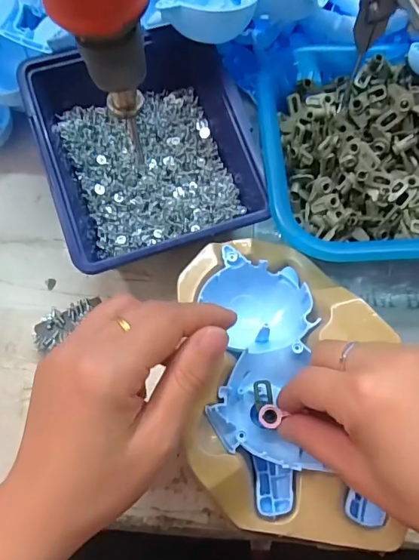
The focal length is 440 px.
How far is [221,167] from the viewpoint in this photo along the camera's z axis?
0.347 metres

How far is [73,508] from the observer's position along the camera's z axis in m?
0.180

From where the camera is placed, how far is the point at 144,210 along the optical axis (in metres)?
0.343

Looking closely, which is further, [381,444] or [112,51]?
[381,444]

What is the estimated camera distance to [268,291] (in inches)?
11.91

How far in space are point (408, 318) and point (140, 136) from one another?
250 millimetres

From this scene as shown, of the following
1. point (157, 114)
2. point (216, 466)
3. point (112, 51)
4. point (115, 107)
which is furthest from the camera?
point (157, 114)

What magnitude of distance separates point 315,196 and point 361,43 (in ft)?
0.408

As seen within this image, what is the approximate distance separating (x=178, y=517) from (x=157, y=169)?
24.9cm

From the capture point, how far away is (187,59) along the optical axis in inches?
13.88

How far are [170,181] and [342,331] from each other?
17.6 cm

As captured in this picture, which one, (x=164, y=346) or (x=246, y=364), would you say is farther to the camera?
(x=246, y=364)

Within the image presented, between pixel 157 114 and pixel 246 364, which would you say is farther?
pixel 157 114

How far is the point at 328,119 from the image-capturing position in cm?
33.5

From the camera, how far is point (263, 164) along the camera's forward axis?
1.014ft

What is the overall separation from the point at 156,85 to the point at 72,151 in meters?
0.088

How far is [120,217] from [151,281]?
0.180 feet

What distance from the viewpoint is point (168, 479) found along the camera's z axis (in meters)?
0.285

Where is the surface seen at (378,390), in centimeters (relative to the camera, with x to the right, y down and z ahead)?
(7.3, 4.8, 18.9)

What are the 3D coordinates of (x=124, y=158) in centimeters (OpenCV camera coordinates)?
(-6.7, -9.5, 34.6)

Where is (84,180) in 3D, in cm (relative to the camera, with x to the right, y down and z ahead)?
(-9.6, -7.7, 33.6)

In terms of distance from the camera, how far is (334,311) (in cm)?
27.4

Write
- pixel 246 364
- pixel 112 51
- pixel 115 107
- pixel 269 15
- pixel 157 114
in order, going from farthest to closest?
pixel 157 114, pixel 269 15, pixel 246 364, pixel 115 107, pixel 112 51
